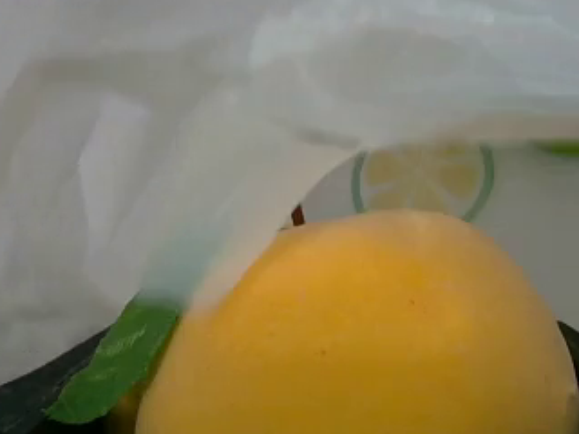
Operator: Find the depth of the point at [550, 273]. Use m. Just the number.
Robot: 0.275
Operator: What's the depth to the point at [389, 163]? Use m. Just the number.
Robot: 0.320
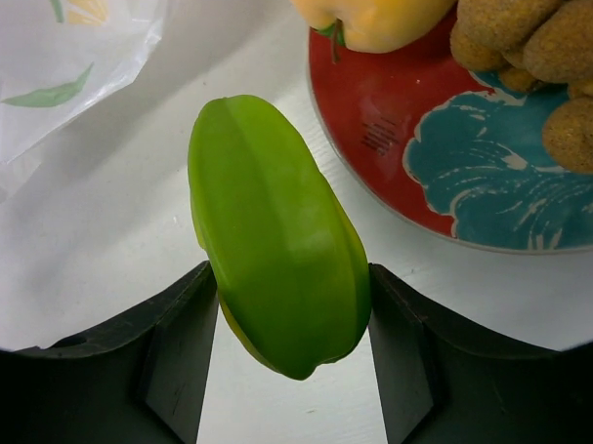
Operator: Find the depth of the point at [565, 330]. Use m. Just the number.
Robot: 0.195
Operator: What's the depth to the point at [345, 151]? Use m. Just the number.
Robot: 0.193
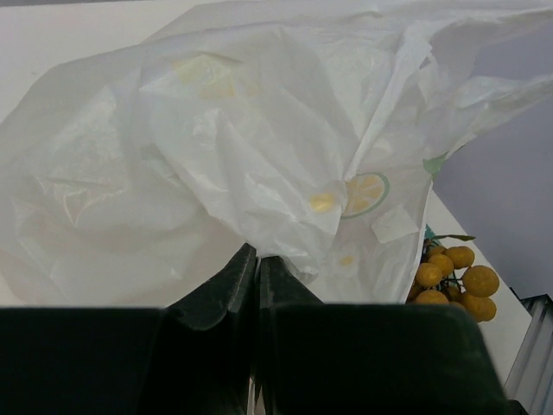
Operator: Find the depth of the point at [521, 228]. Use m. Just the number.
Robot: 0.546
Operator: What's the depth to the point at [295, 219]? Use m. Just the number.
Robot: 0.124
